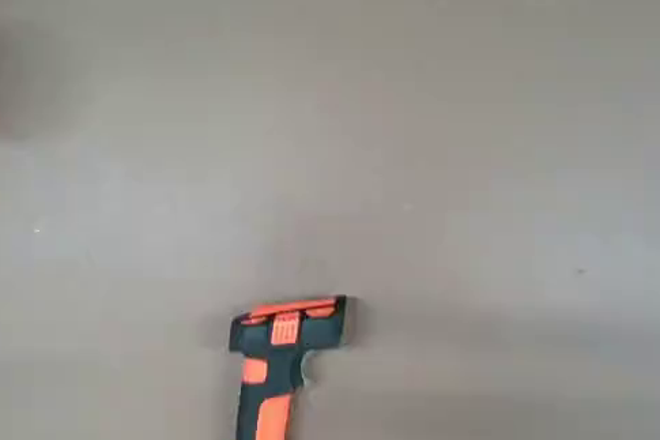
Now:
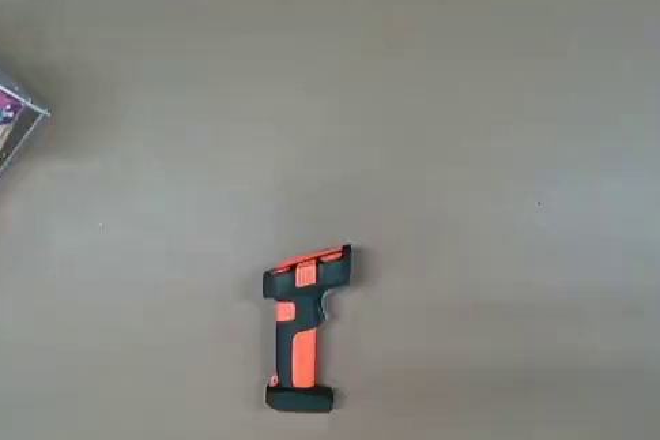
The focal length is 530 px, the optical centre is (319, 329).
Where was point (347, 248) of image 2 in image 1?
[341, 301]
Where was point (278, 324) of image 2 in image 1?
[244, 386]
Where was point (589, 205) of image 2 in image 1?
[639, 281]
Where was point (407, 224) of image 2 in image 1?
[418, 277]
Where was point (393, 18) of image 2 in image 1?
[430, 26]
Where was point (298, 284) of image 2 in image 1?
[274, 341]
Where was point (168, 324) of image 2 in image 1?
[108, 366]
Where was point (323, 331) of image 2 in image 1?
[299, 398]
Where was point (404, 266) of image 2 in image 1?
[409, 328]
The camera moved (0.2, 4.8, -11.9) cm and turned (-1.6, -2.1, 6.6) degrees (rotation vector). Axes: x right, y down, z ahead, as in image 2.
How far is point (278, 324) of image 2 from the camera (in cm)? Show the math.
Match in image 1: (244, 386)
Lens distortion: small
With the camera's turn undone = (244, 386) rotated by (1.6, 2.1, -6.6) degrees = (270, 378)
Disparity in y = 378 − 324 = 54 px
Pixels from centre = 378 − 329 = 49 px
Depth = (focal length × move down − pixels from centre × move ahead) / disparity = (530 × 4.8 − 49 × (-11.9)) / 54 = (2544 − (-583.1)) / 54 = 3127.1 / 54 = 57.9 cm
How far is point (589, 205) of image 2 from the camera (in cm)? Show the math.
Match in image 1: (639, 281)
Lens distortion: small
With the camera's turn undone = (639, 281) rotated by (1.6, 2.1, -6.6) degrees = (659, 226)
Disparity in x = 659 − 589 = 70 px
Pixels from centre = 659 − 319 = 340 px
Depth = (focal length × move right − pixels from centre × move ahead) / disparity = (530 × 0.2 − 340 × (-11.9)) / 70 = (106 − (-4046)) / 70 = 4152 / 70 = 59.3 cm
